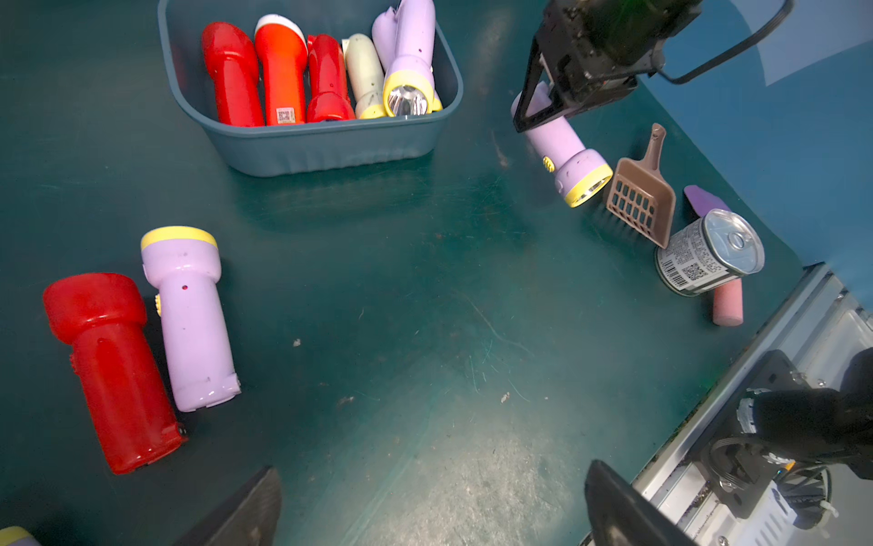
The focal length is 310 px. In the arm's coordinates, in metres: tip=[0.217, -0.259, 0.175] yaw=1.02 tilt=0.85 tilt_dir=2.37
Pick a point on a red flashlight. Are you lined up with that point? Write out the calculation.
Red flashlight: at (112, 369)
Going straight down, the gripper lands at: (383, 425)
Offset right in the image ≈ -0.169 m
Offset up in the image ≈ 0.034 m
Image right, in the arm's axes = (cos(yaw), sin(yaw)) = (cos(1.02), sin(1.02)) = (0.523, 0.852)
Image up, in the arm's axes = (-sin(yaw), cos(yaw)) = (-0.852, 0.523)
Move = offset right · image right + offset up · image up = -0.169 · (0.523, 0.852) + 0.034 · (-0.852, 0.523) = (-0.117, -0.126) m
New position = tip + move = (0.217, -0.259) + (-0.117, -0.126) = (0.100, -0.385) m
Length of the move = √((-0.117)² + (-0.126)²) = 0.172 m
Lined up (within 0.02 m)? 0.172 ≥ 0.02, so no
